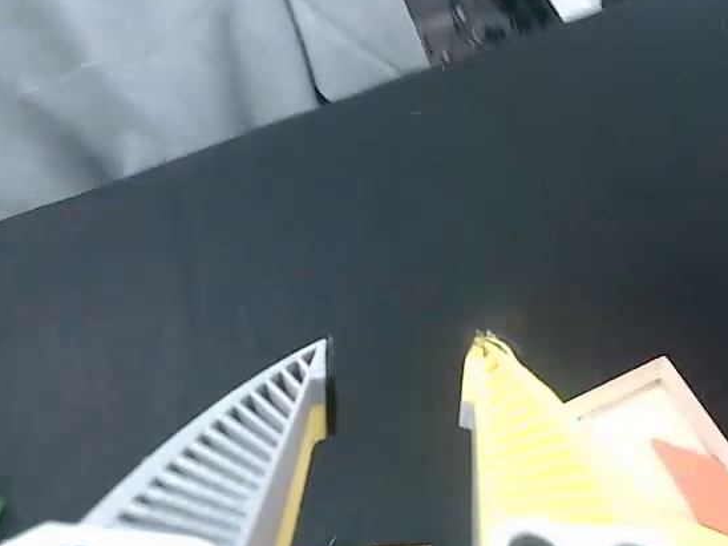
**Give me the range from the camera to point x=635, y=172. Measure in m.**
0.407 m

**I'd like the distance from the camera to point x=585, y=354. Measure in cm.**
36.9 cm

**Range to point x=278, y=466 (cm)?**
9.2 cm

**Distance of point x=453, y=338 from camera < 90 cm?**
Yes

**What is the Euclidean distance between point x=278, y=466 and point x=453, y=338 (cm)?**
30.7 cm

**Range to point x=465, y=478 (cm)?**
35.5 cm

